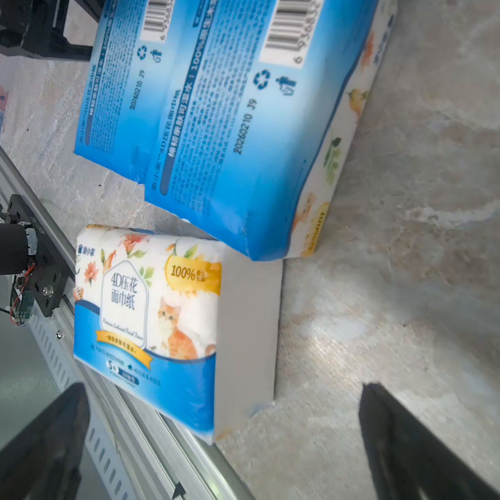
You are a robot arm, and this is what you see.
### Is the robot's tool lined up with the white-and-blue tissue pack near (239,42), allowing 0.04m of error?
no

### Give the along-axis distance from the fingertip plane to the white-and-blue tissue pack near (239,42). (in m)
approximately 0.096m

